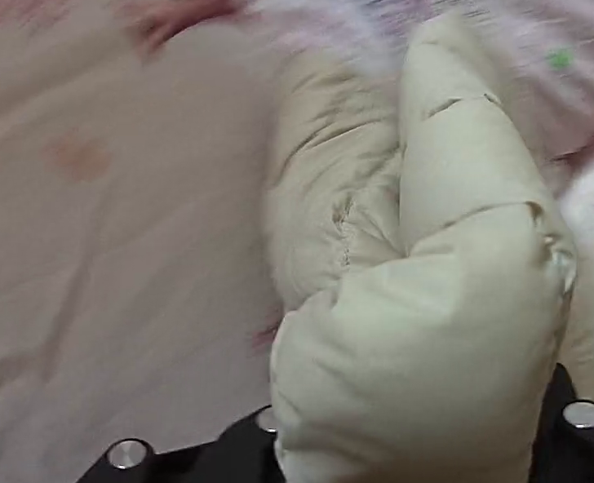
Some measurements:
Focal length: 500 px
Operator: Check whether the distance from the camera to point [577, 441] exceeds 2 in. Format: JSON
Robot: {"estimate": true}
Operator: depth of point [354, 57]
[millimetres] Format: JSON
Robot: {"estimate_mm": 345}
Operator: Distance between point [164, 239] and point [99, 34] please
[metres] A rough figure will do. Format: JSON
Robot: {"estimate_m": 0.09}
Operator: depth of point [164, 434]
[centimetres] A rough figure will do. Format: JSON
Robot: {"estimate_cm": 15}
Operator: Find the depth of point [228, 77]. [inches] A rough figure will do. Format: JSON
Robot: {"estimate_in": 9}
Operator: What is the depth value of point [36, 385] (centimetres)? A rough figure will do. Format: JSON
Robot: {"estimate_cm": 13}
